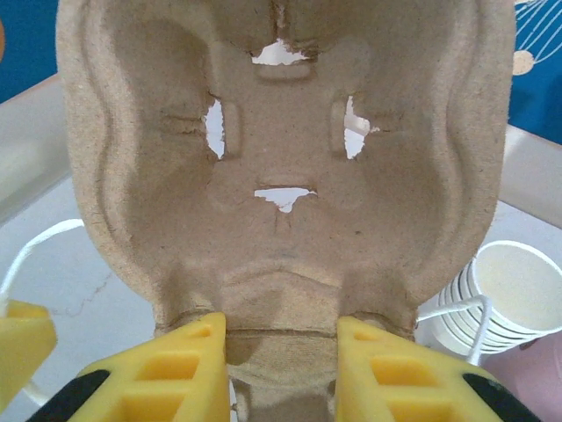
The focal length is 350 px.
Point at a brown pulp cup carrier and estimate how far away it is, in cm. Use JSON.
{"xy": [281, 167], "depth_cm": 12.0}
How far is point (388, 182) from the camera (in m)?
0.104
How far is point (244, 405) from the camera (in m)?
0.105
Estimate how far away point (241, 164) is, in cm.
12.0
